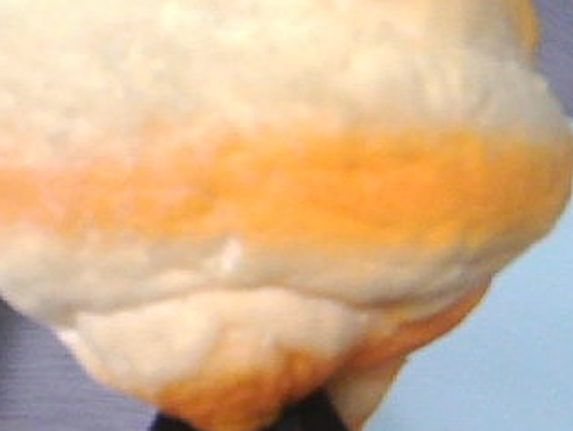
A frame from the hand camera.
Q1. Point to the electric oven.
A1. no electric oven in view

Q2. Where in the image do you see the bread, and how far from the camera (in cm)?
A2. (242, 106), 8.6 cm

